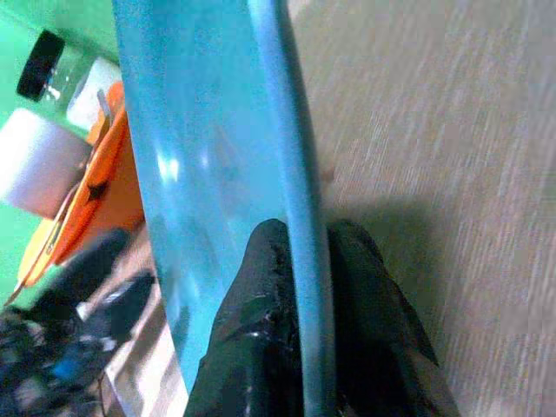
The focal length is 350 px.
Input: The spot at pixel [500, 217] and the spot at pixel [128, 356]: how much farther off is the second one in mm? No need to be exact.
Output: 166 millimeters
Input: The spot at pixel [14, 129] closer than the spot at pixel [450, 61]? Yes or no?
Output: no
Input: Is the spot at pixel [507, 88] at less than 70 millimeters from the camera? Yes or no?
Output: no
